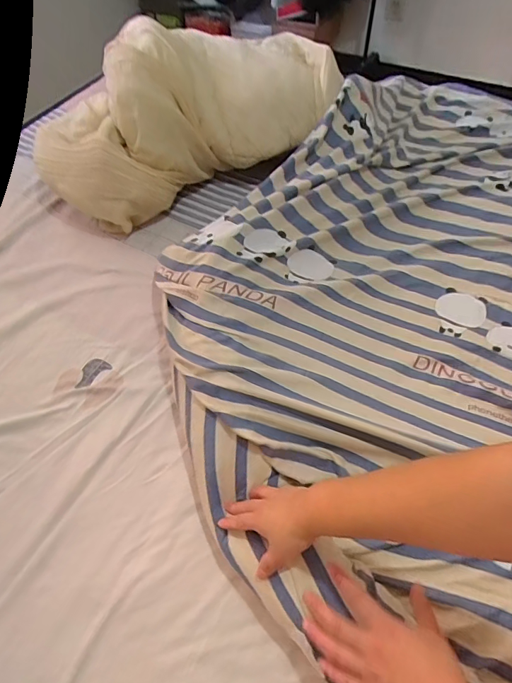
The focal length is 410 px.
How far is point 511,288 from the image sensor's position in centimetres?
78.7

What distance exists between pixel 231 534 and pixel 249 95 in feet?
3.11

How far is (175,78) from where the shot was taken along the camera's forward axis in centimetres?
91.3

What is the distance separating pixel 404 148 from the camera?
104.0 cm

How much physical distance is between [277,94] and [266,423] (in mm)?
809

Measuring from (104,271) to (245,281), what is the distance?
37.3 centimetres

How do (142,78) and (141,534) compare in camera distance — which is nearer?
(141,534)

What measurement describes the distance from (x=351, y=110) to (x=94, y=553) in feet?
3.34

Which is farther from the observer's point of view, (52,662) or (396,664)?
(52,662)

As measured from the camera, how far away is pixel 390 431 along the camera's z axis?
1.984 feet

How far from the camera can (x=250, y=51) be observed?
1.03 meters

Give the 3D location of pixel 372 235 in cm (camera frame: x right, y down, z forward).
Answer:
(24.3, -22.1, 86.1)

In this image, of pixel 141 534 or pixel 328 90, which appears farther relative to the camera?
pixel 328 90

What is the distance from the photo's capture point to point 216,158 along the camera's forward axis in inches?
39.38

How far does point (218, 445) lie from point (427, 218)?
27.22 inches

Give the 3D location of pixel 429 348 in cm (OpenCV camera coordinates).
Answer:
(30.5, 1.2, 72.4)

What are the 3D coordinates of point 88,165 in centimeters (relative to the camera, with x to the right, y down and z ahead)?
(-35.2, -37.0, 86.6)

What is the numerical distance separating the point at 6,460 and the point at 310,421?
501 millimetres

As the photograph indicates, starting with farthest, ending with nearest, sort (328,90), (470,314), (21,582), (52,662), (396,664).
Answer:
1. (328,90)
2. (470,314)
3. (21,582)
4. (52,662)
5. (396,664)

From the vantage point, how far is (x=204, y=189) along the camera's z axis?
1047 millimetres

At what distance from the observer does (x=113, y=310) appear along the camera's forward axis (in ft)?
2.76

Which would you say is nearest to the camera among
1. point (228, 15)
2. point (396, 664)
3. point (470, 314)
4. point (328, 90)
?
point (396, 664)

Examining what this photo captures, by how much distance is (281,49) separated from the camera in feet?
3.41
